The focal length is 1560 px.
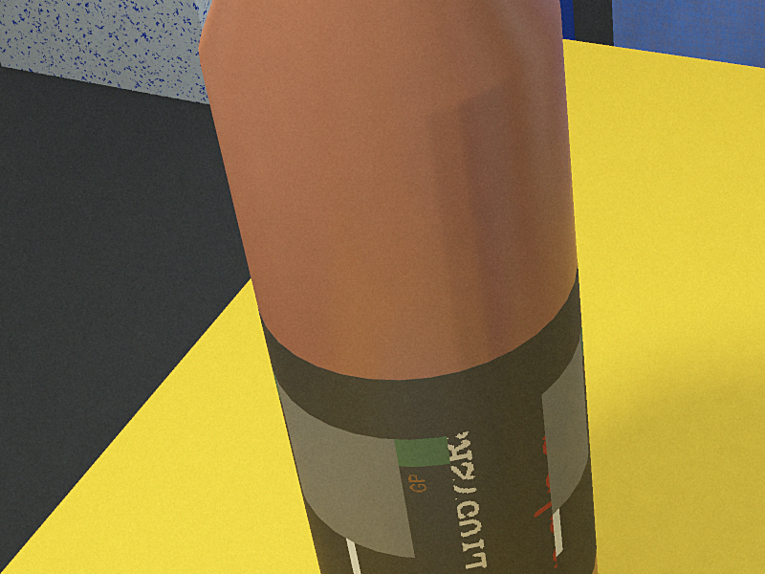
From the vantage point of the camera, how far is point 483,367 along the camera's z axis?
393 millimetres

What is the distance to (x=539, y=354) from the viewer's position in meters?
0.40

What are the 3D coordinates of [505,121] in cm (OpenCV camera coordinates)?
(2.8, -3.8, 35.5)

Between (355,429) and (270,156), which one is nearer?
(270,156)

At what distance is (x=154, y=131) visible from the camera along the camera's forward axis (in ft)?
7.50

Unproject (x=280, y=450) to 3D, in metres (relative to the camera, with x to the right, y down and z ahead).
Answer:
(-0.039, 0.063, 0.600)

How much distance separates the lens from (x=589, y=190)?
0.70m

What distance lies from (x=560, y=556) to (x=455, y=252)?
0.416ft

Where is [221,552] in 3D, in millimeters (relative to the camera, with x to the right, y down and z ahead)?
(-58, 96, 563)

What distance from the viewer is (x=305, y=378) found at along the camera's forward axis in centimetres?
40.8

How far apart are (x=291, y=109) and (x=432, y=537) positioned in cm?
14.0

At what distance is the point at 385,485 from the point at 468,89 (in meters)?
0.12

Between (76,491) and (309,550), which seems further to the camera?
(76,491)

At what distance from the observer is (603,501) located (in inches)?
21.97

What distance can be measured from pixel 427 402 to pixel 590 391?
8.56 inches

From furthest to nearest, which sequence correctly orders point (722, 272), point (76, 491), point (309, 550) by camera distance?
point (722, 272) → point (76, 491) → point (309, 550)

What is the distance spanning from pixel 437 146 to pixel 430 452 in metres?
0.10

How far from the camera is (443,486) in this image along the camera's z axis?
0.42 metres

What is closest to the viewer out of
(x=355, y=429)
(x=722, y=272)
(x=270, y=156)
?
(x=270, y=156)

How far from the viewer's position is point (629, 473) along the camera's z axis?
1.861ft

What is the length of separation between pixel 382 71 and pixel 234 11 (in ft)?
0.13

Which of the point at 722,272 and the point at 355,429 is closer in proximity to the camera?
the point at 355,429

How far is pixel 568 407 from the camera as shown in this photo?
1.401ft
